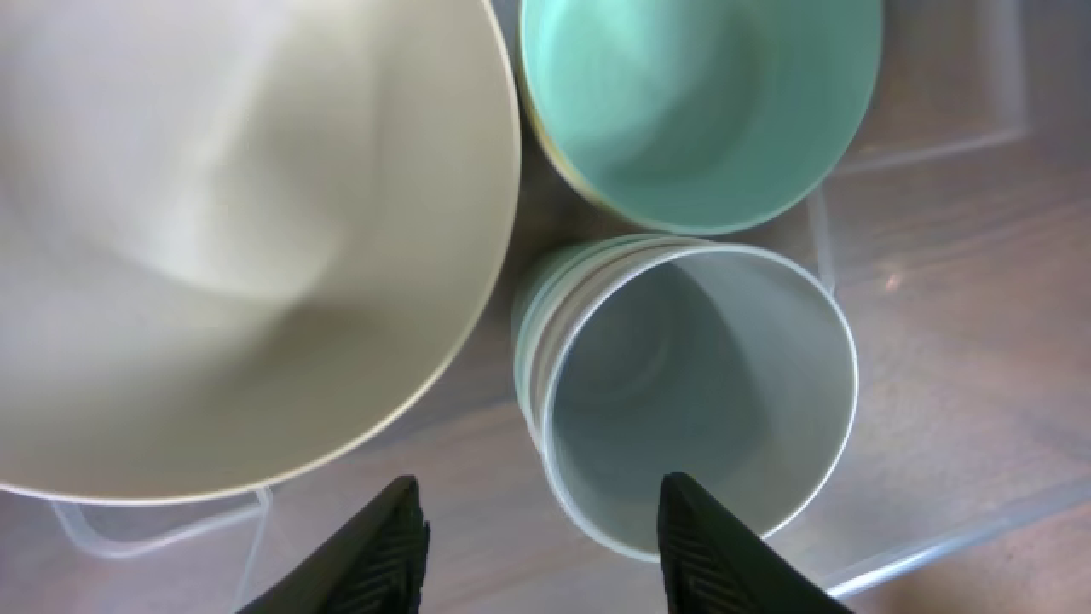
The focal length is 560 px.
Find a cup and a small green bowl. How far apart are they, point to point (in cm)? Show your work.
Cup: pixel (626, 401), depth ≈ 24.7 cm
Small green bowl: pixel (699, 96), depth ≈ 22.0 cm
Difference across the image ≈ 12.9 cm
Depth difference = 24.7 - 22.0 = 2.7 cm
Straight-line distance = sqrt(difference across the image^2 + depth difference^2) = sqrt(12.9^2 + 2.7^2) = 13.2 cm
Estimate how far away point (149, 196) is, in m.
0.191
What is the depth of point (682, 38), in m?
0.214
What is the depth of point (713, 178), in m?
0.214
